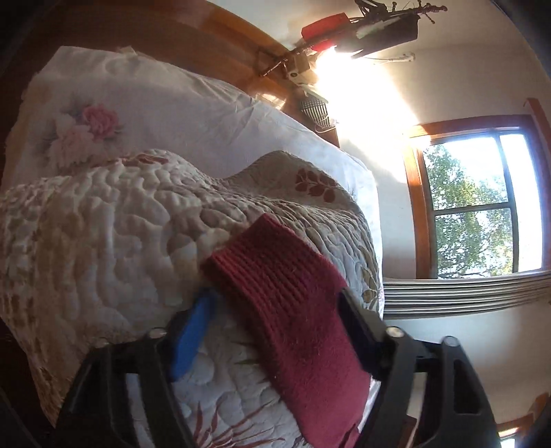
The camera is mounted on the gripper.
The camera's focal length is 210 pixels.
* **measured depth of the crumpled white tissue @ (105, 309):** No crumpled white tissue in view
